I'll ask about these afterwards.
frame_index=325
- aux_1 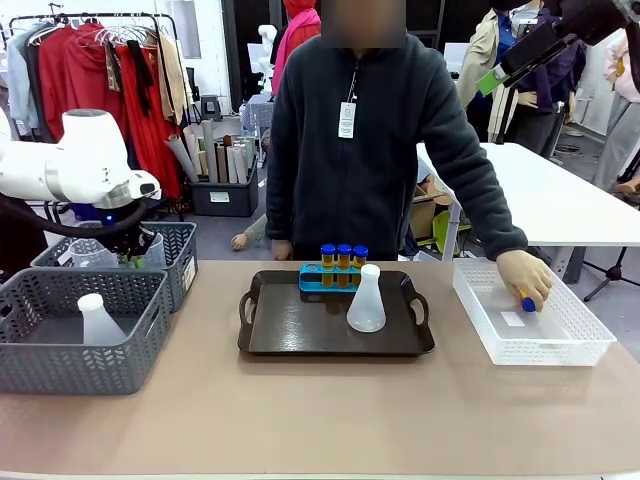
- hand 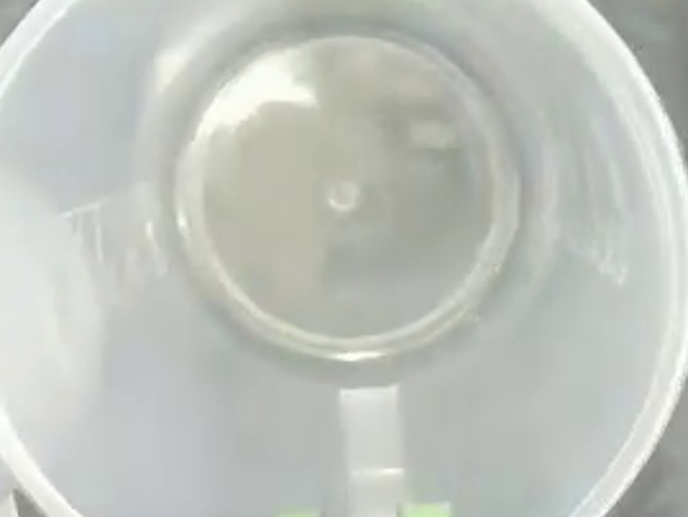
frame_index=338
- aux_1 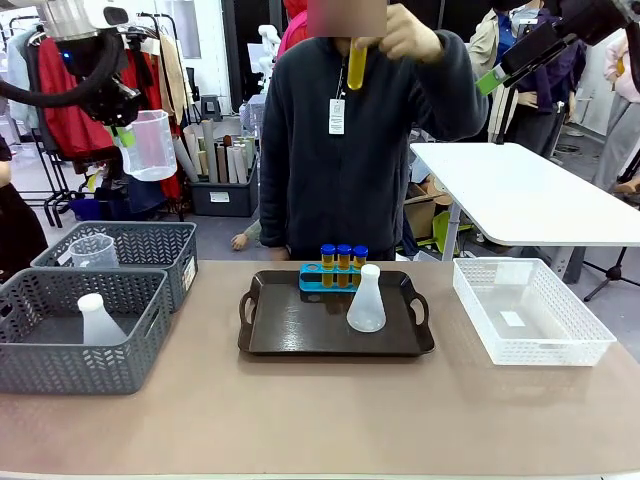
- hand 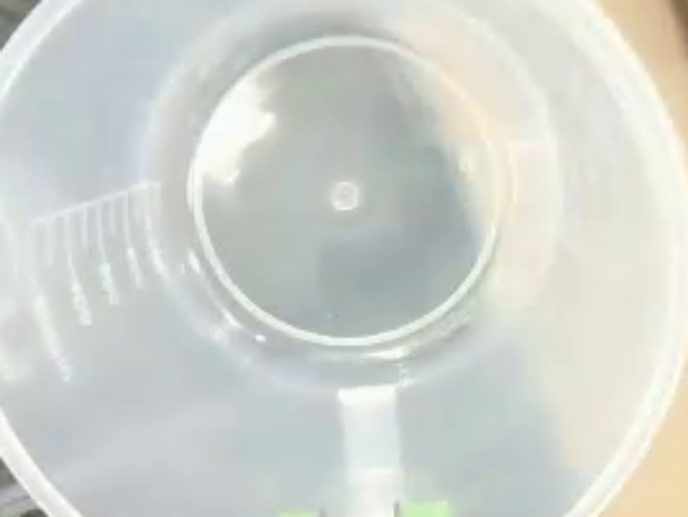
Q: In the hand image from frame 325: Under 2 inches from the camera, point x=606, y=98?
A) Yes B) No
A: B
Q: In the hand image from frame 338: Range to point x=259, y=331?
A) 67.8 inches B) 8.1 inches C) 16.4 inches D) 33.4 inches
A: B
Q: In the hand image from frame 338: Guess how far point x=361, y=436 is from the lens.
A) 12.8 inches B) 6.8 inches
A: B
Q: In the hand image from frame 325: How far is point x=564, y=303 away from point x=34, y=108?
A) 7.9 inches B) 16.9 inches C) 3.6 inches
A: C
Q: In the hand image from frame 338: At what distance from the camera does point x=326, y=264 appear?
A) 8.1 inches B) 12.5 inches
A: A
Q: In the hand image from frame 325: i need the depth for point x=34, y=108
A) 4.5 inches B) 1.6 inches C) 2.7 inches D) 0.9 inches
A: A
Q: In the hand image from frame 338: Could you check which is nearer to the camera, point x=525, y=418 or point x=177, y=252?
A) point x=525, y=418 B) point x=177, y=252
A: A
